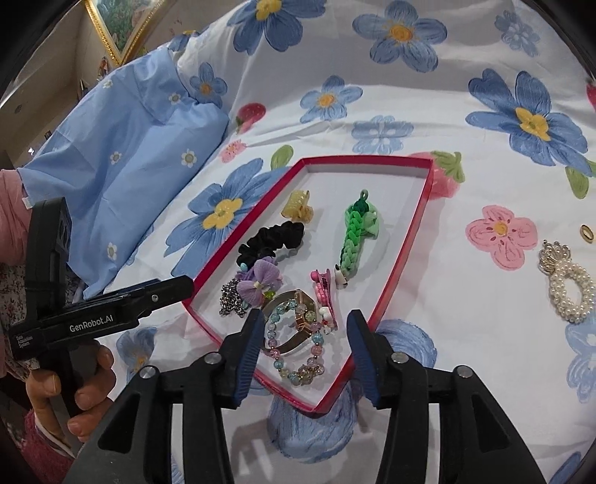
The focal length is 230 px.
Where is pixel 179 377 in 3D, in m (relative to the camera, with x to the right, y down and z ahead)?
(-0.045, 0.045, 0.066)

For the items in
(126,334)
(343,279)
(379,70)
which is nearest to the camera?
(343,279)

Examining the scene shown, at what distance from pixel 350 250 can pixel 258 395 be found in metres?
0.15

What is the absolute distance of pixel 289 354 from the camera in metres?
0.17

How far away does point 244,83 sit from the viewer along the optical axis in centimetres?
46.5

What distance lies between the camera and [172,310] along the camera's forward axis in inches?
10.57

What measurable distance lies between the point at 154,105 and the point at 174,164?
0.31 metres

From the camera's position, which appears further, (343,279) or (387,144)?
(387,144)

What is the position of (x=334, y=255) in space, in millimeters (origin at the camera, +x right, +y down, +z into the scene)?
(33, 0, 235)

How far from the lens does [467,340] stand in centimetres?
12.6

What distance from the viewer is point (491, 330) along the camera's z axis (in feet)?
0.40

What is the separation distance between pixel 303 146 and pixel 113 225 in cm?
49.0

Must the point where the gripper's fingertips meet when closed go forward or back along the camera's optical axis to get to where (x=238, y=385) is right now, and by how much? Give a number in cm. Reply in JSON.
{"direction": "back", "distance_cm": 6.1}

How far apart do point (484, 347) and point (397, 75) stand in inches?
18.14

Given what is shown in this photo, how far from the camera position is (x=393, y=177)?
0.27m

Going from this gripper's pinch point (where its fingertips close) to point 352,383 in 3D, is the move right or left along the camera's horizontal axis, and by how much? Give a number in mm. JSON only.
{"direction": "right", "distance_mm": 34}

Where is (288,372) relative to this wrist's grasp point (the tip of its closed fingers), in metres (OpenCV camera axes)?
(-0.012, 0.054, 0.032)

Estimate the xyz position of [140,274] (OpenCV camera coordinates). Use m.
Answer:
(-0.322, 0.039, 0.372)

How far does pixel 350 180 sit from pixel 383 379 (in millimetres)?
282

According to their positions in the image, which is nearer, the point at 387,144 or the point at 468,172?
the point at 468,172

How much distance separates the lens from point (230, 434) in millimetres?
137

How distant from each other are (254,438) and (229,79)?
734 mm

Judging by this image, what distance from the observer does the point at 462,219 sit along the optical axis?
0.625 feet

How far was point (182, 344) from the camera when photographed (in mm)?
205

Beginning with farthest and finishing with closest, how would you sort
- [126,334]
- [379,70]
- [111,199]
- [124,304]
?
1. [111,199]
2. [379,70]
3. [126,334]
4. [124,304]

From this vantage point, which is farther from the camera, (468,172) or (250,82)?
(250,82)

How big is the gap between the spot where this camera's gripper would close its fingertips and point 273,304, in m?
0.09
